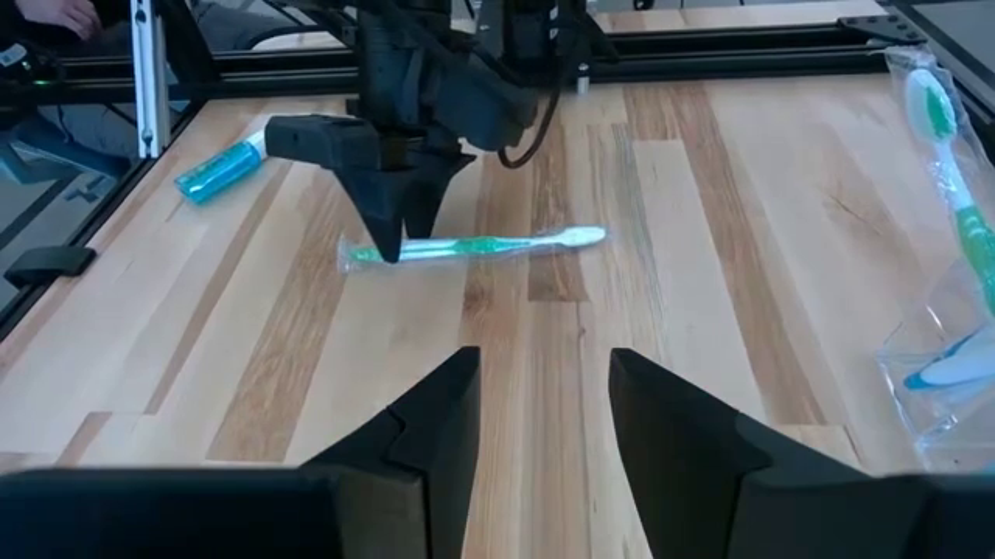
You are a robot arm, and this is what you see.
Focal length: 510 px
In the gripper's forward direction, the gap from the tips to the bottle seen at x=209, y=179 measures 33.8 centimeters.
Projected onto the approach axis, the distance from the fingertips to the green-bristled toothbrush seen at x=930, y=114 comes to 12.2 centimeters.
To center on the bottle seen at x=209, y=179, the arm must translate left.
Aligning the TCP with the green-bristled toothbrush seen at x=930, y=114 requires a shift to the right.
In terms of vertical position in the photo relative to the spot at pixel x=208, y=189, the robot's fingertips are further down.
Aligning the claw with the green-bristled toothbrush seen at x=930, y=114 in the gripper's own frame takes 16.8 centimeters right and 4.8 centimeters up.
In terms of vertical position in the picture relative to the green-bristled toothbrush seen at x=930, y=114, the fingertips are further down.
